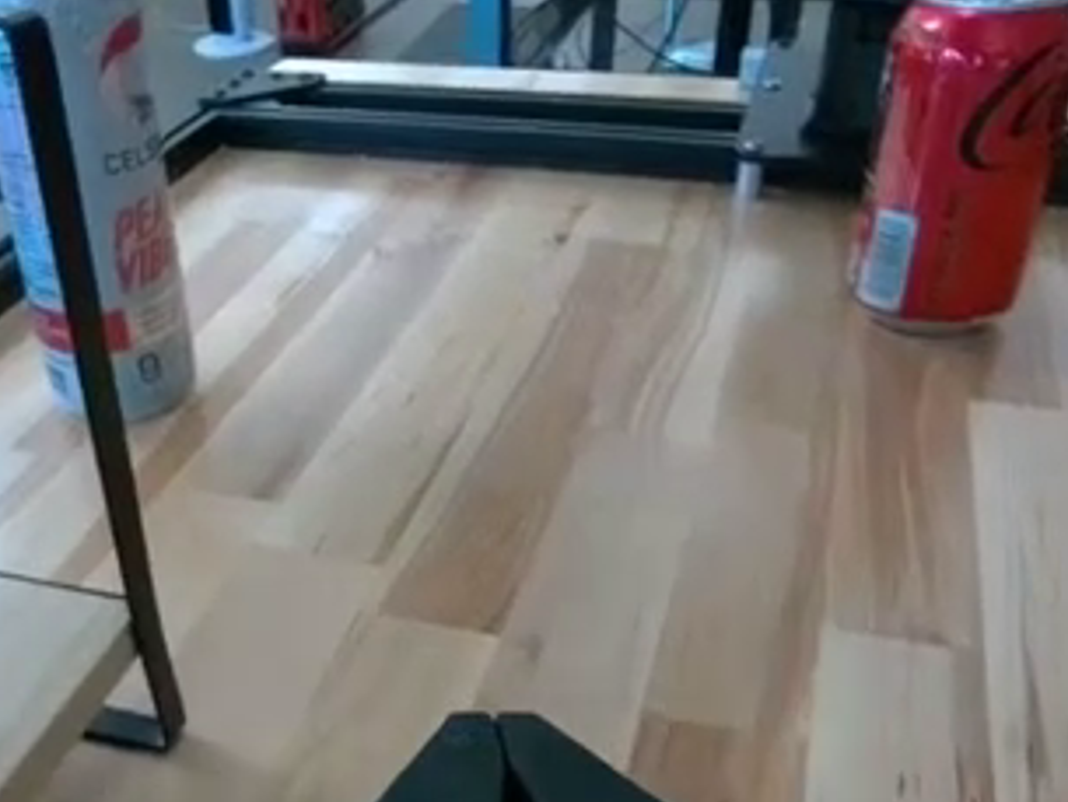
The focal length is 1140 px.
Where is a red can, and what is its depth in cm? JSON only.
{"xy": [985, 54], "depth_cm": 38.8}
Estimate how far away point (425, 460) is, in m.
0.41
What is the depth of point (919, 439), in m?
0.40
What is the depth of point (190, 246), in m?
0.57
